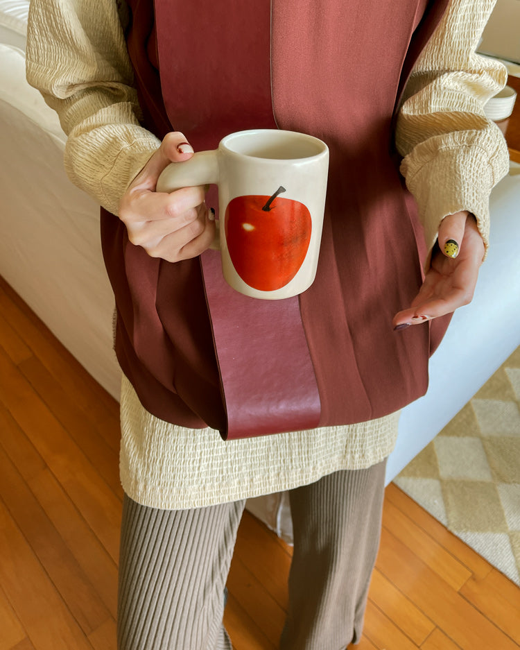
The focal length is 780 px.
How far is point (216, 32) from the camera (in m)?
0.710
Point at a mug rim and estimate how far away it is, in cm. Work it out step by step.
Pixel: (278, 131)
Edge pixels: (220, 142), (328, 148)
Apparent size = √((328 − 220)² + (148 − 142)²) = 108 px
Actual size ≈ 8.5 cm
Depth = focal length × actual size / apparent size = 780 × 8.5 / 108 = 61.4 cm
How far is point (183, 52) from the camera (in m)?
0.722
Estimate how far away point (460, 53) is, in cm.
76.8
